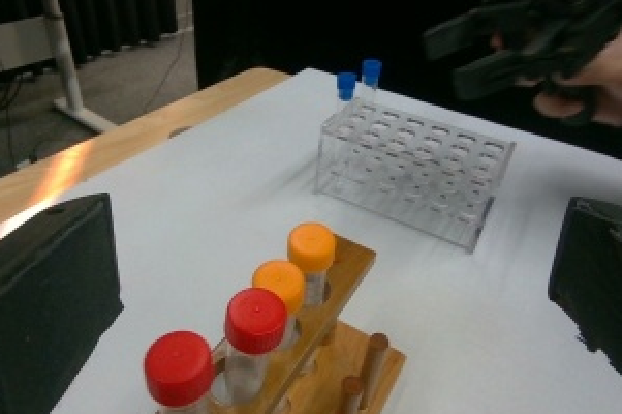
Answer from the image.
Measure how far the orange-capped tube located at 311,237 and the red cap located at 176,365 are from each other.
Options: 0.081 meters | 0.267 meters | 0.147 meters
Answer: 0.081 meters
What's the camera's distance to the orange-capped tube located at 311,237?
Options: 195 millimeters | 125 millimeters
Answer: 195 millimeters
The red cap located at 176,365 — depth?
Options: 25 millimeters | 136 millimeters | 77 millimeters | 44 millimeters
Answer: 136 millimeters
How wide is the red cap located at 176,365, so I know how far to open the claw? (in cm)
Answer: 2.1 centimeters
